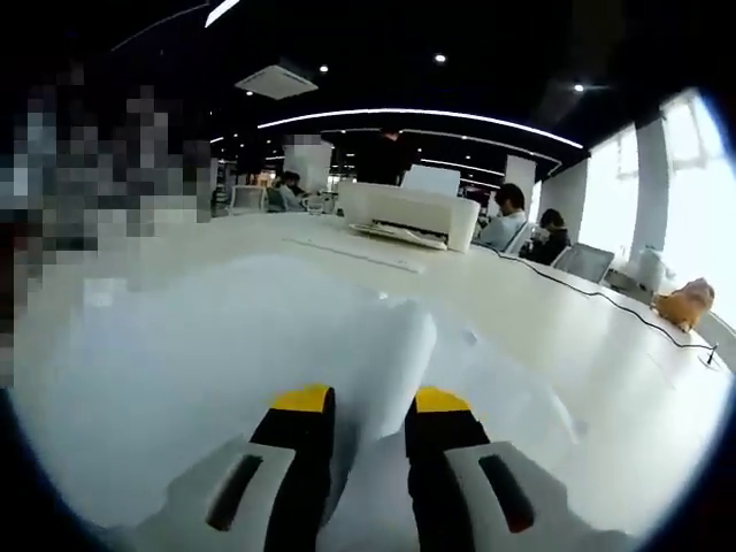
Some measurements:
measured depth of the spot at pixel (219, 255): 12.9 in
measured depth of the spot at pixel (524, 430): 3.8 in
measured depth of the spot at pixel (266, 133): 187.8 in
